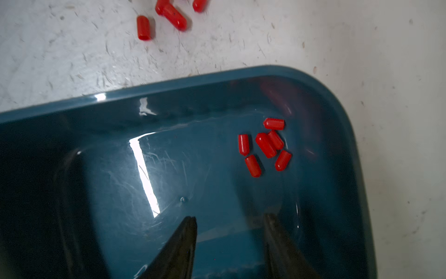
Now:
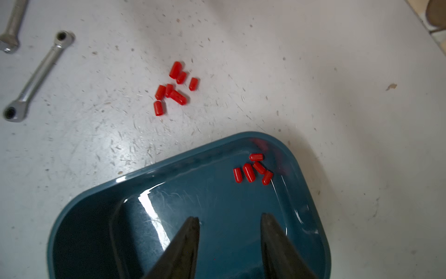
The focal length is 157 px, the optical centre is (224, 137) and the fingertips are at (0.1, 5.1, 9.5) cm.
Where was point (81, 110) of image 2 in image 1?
[30, 11]
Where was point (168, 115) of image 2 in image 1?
[156, 43]
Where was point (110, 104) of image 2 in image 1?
[74, 9]
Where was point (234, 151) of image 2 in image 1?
[244, 109]
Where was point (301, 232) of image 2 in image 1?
[318, 238]
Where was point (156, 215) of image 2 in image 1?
[124, 179]
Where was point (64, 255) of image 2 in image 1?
out of view
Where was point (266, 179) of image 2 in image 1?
[280, 163]
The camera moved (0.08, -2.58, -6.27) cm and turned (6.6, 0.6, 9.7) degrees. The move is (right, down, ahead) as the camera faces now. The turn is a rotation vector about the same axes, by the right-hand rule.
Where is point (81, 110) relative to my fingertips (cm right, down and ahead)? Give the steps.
Match in image 1: (30, 11)
Lens distortion: small
Corrected for the turn = (30, 11) rotated by (-6.6, -0.6, -9.7) degrees = (23, 68)
Shift in x = 23 - 81 = -58 px
Pixels from centre = 23 - 224 = -201 px
Depth = (focal length × move right - pixels from centre × move ahead) / shift = (157 × 0.08 - (-201) × (-6.27)) / (-58) = (12.56 - 1260.27) / (-58) = -1247.71 / (-58) = 21.5 cm
Right of the camera ≈ -19.7 cm
Down from the camera ≈ -3.5 cm
From the fingertips = (right, down, depth) - fingertips = (-19.7, -3.5, 21.5) - (0.1, 5.1, 9.5) = (-19.8, -8.6, 12.0) cm
Between the fingers? no
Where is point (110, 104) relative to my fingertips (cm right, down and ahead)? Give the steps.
Match in image 1: (74, 9)
Lens distortion: small
Corrected for the turn = (74, 9) rotated by (-6.6, -0.6, -9.7) degrees = (65, 60)
Shift in x = 65 - 110 = -45 px
Pixels from centre = 65 - 224 = -159 px
Depth = (focal length × move right - pixels from centre × move ahead) / shift = (157 × 0.08 - (-159) × (-6.27)) / (-45) = (12.56 - 996.93) / (-45) = -984.37 / (-45) = 21.9 cm
Right of the camera ≈ -16.0 cm
Down from the camera ≈ -4.4 cm
From the fingertips = (right, down, depth) - fingertips = (-16.0, -4.4, 21.9) - (0.1, 5.1, 9.5) = (-16.1, -9.5, 12.4) cm
Between the fingers? no
